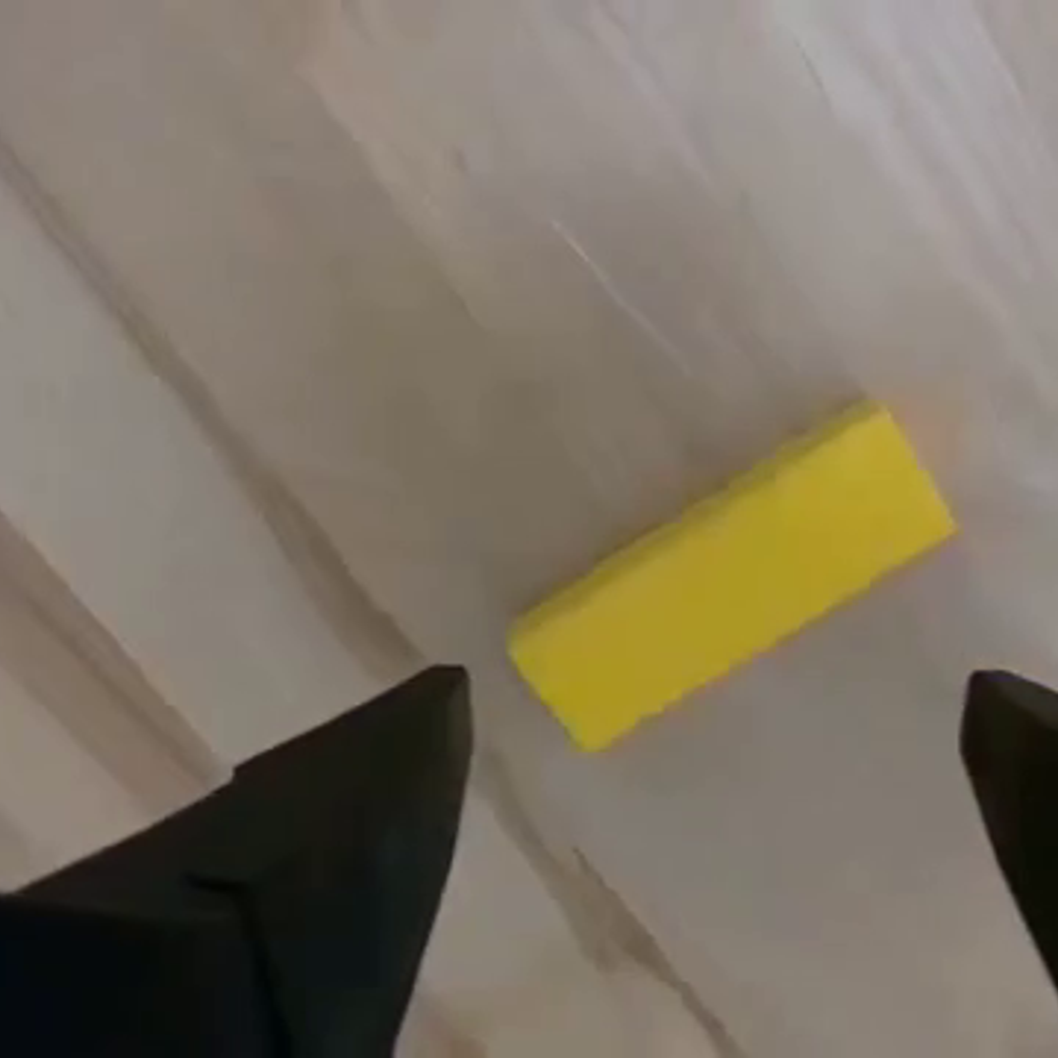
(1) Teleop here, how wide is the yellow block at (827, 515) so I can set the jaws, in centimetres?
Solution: 2.5 centimetres, roughly.
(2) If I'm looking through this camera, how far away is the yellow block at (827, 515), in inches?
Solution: Depth: 5.8 inches.
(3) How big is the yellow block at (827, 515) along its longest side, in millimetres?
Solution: I'd guess 73 millimetres.
